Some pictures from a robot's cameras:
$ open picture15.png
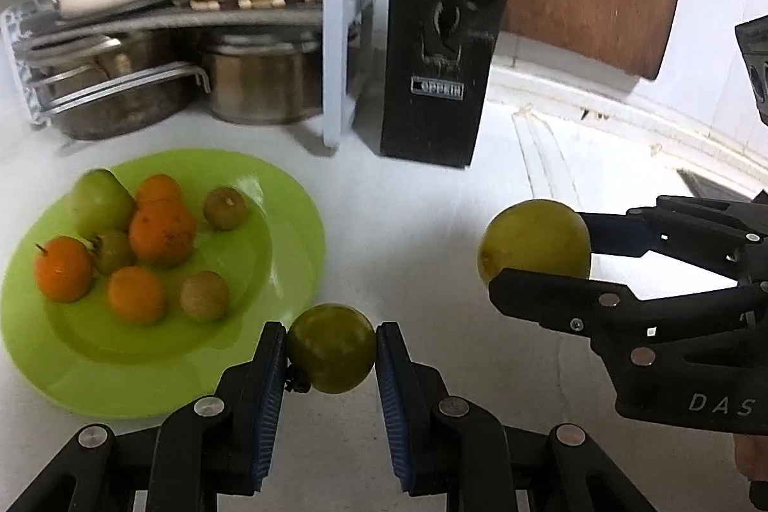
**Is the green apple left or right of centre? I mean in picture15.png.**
Left

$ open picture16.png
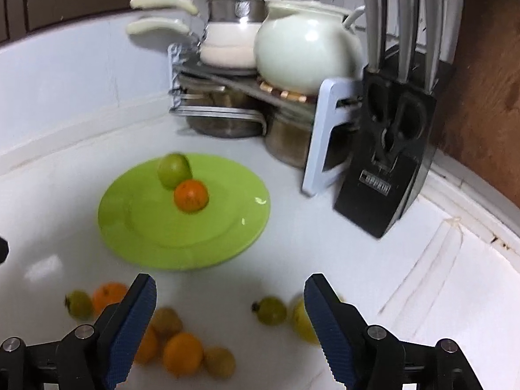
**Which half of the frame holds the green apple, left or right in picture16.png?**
Left

